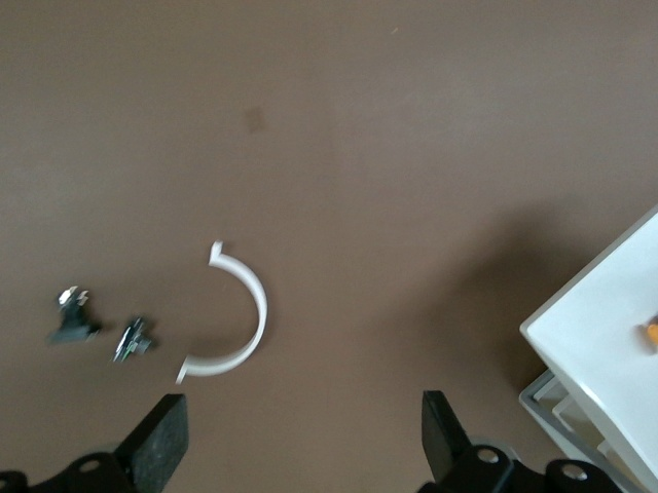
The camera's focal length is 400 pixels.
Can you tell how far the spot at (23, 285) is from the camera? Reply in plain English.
The depth of the spot at (23, 285) is 20.0 inches.
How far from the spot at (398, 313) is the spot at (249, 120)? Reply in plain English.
A string stretched from the spot at (249, 120) to the spot at (398, 313) would measure 13.2 inches.
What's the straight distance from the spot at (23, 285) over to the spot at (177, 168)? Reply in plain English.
The straight-line distance between the spot at (23, 285) and the spot at (177, 168) is 9.8 inches.
